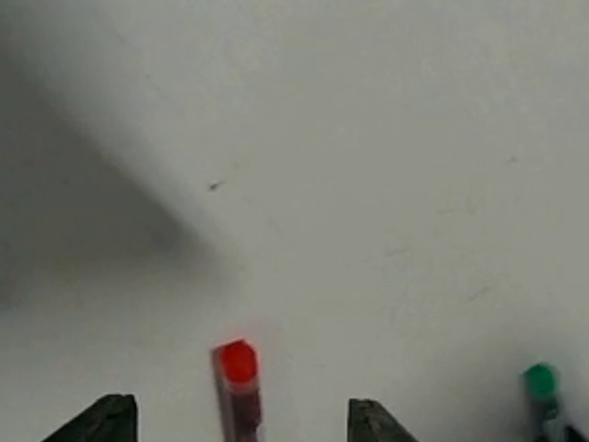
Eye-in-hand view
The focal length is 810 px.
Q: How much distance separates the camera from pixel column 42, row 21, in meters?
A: Approximately 0.129 metres.
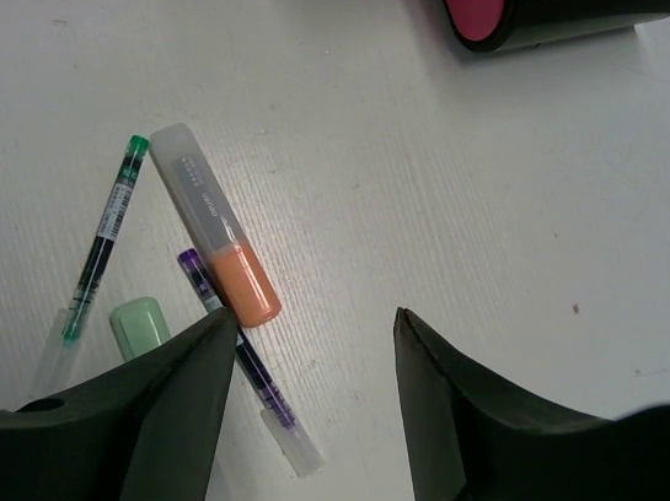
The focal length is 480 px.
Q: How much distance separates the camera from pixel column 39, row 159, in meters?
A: Approximately 0.248 metres.
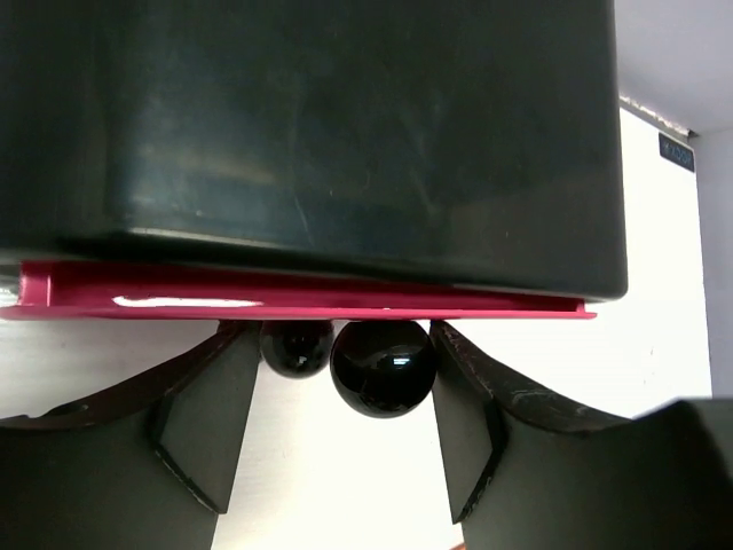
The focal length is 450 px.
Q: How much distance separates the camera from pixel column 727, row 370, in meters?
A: Approximately 0.634 metres.
